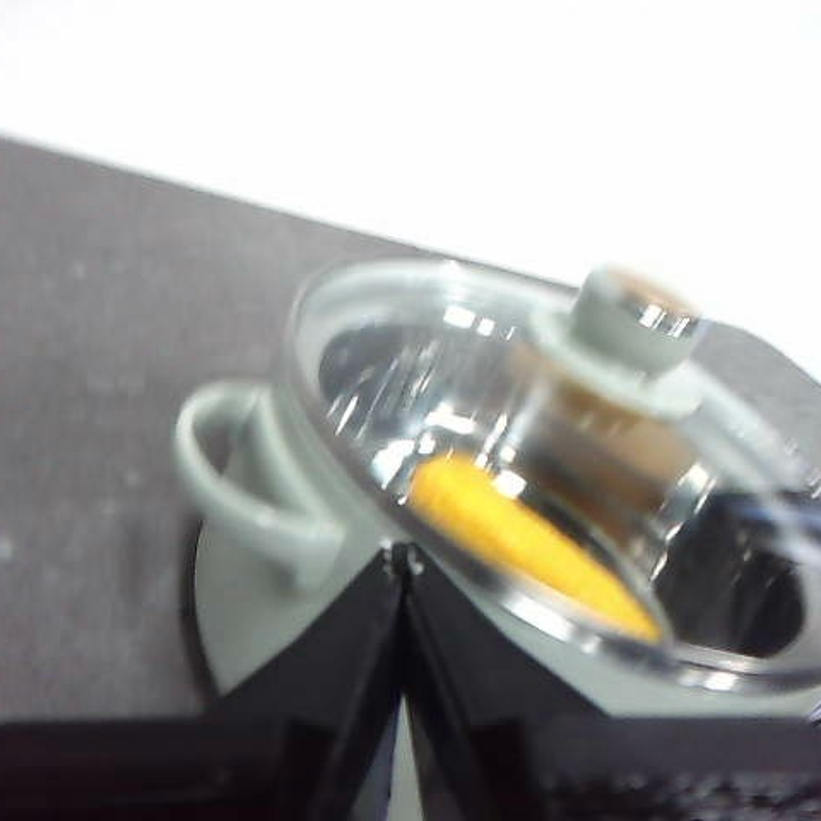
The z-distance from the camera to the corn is 33 centimetres.
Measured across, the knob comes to 4 centimetres.
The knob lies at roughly 27 centimetres from the camera.
